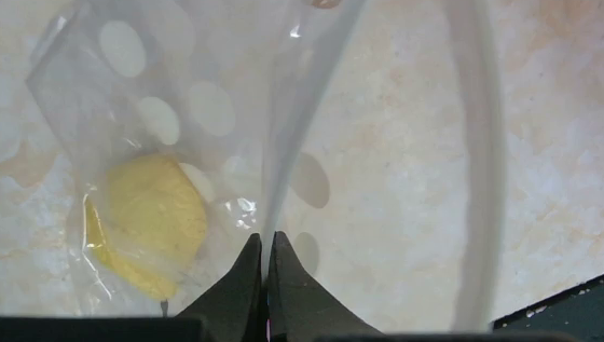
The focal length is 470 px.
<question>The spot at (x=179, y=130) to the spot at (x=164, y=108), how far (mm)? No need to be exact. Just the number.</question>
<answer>17</answer>
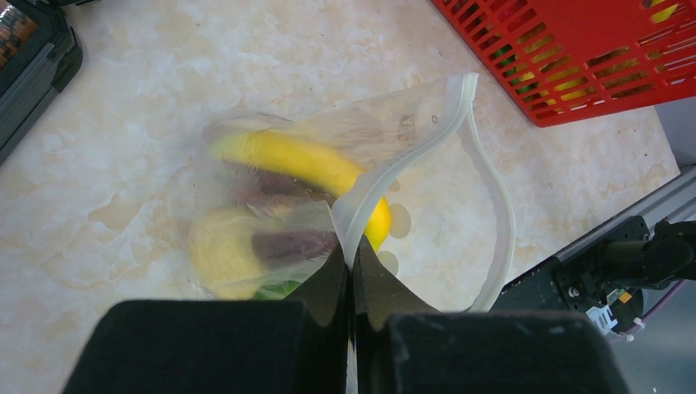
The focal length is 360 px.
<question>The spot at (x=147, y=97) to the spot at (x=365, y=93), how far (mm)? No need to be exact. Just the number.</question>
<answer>225</answer>
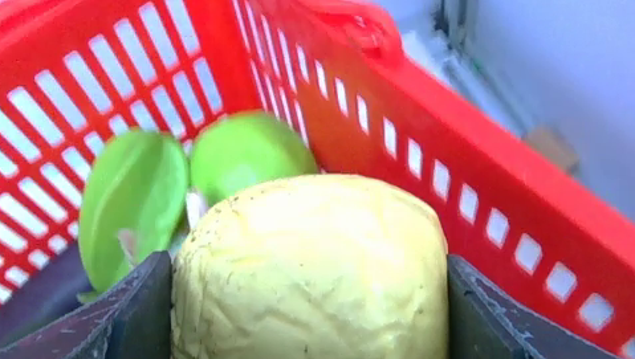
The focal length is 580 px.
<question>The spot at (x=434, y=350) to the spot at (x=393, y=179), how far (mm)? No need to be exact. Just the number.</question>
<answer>165</answer>
